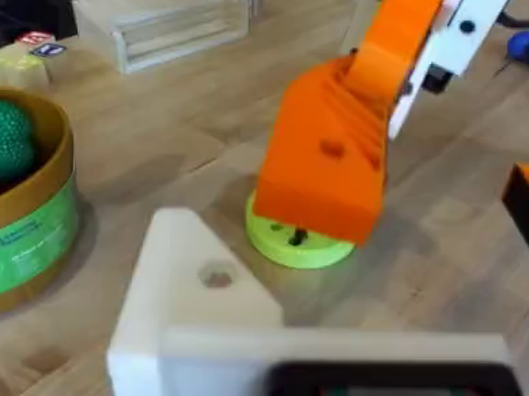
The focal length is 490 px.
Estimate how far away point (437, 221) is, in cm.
41.6
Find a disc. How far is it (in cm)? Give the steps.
Position in the image: (298, 248)
Edges: (246, 219), (333, 263)
Span in pixels = sqrt((333 - 246)**2 + (263 - 219)**2) = 97 px
Physical span ~ 7.4 cm
Distance from the camera = focal length * physical span / span in pixels = 490 * 7.4 / 97 = 37.4 cm
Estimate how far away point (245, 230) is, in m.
0.395
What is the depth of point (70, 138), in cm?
31.3
